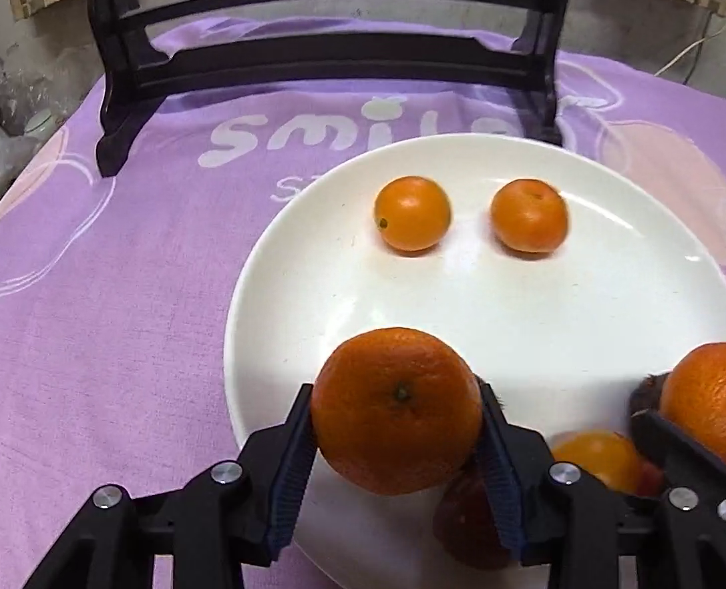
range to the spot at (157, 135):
12 inches.
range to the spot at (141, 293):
8 inches.
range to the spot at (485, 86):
12 inches.
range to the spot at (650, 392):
5 inches.
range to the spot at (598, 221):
8 inches.
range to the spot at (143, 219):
9 inches.
